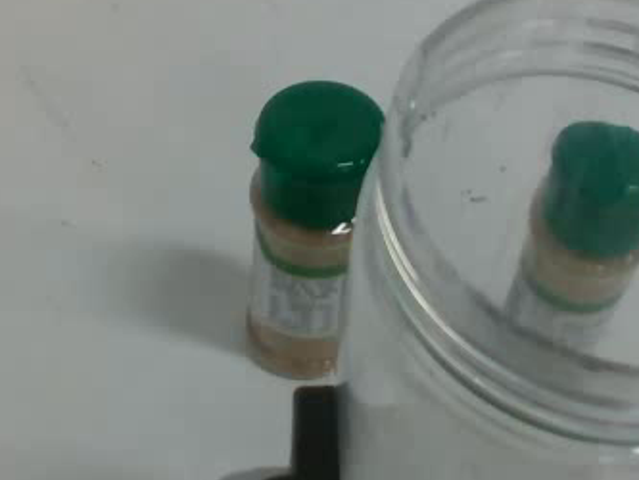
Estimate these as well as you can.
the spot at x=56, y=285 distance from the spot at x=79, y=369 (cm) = 4
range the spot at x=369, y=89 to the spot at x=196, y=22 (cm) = 8
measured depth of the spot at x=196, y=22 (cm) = 48
